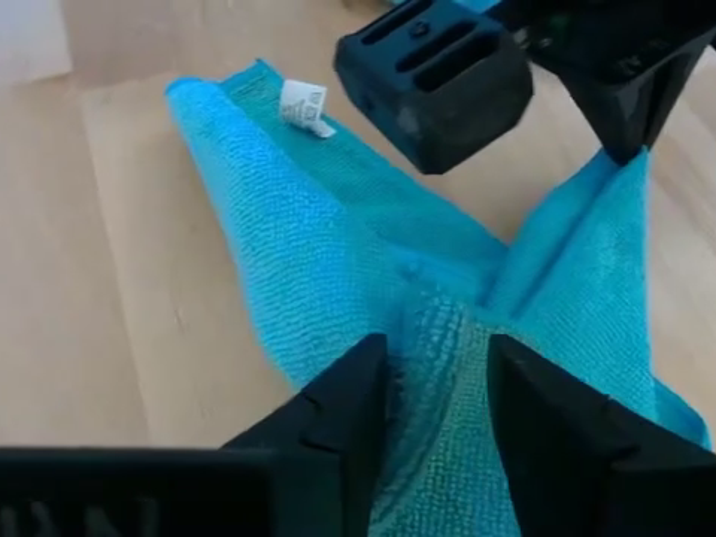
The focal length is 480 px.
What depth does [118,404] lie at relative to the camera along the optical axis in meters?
0.17

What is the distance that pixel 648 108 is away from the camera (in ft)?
0.54

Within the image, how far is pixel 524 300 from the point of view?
0.16 metres

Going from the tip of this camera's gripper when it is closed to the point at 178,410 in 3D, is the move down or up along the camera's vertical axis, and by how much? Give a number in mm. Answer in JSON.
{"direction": "down", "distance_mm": 30}

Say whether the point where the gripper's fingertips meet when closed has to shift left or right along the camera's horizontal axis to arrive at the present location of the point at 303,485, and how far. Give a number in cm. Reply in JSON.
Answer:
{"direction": "left", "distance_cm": 2.3}

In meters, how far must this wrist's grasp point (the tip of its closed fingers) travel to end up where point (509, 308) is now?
0.06

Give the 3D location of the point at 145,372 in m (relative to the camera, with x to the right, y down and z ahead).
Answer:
(-0.076, 0.037, 0.179)

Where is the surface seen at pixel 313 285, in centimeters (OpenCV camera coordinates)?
(-1.2, 0.5, 13.4)

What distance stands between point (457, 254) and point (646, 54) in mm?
94

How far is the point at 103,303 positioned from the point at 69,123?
0.317ft

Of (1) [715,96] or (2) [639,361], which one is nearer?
(2) [639,361]

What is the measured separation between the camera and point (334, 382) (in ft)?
0.25

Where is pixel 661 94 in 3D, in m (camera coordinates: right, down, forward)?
(0.108, -0.062, 0.164)

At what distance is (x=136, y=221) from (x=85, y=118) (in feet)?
0.21

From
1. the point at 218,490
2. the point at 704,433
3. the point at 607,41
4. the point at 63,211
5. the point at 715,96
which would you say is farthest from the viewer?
the point at 715,96

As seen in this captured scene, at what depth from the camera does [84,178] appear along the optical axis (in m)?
0.22

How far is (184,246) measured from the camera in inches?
7.96

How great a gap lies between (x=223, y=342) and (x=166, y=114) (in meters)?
0.12

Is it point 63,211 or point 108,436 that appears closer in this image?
point 108,436

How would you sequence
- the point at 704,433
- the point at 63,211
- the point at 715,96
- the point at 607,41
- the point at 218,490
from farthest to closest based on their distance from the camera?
the point at 715,96
the point at 63,211
the point at 704,433
the point at 607,41
the point at 218,490

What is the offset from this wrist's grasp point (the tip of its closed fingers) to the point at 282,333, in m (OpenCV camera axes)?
(-0.038, -0.003, 0.024)

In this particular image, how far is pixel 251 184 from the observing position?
0.498 ft

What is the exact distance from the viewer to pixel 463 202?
0.698 ft

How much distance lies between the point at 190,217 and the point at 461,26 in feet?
0.45

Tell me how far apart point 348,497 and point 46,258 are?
188 millimetres

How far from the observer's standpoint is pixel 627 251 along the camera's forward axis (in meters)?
0.17

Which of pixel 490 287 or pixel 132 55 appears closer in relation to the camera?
pixel 490 287
